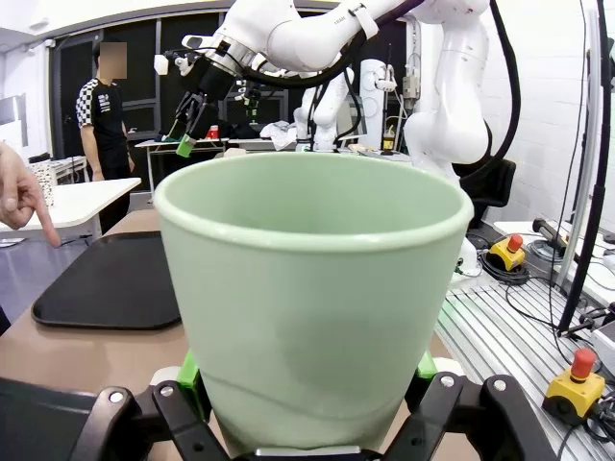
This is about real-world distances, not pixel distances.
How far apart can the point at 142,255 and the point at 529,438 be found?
653 mm

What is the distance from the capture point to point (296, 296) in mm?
64

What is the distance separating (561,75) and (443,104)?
2408 mm

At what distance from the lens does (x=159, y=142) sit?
4.098 metres

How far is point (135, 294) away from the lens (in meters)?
0.475

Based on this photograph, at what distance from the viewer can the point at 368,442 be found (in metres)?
0.097

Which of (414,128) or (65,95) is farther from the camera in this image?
(65,95)

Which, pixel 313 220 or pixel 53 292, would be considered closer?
pixel 313 220

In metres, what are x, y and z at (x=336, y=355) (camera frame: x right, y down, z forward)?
(0.007, 0.025, 0.071)

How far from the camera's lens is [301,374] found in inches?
2.89

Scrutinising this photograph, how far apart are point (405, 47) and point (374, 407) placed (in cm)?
543.5

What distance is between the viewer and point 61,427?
234 mm

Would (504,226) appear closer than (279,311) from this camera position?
No

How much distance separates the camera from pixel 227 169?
0.116m

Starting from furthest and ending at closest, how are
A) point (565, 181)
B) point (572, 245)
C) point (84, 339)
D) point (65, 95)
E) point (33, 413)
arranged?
point (65, 95) → point (565, 181) → point (572, 245) → point (84, 339) → point (33, 413)

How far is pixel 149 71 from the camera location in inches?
156.60

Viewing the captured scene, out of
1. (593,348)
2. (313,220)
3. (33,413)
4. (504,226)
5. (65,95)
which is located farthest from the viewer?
(65,95)

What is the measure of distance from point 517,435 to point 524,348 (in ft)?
2.084

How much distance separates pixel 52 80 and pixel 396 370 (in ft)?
18.074

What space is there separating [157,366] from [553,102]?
121.12 inches

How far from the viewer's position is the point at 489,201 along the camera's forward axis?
2459 mm

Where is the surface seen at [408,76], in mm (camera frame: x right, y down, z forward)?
(1479, -2322, 4494)

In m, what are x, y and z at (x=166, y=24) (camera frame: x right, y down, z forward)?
(-1.858, -2.841, 3.764)
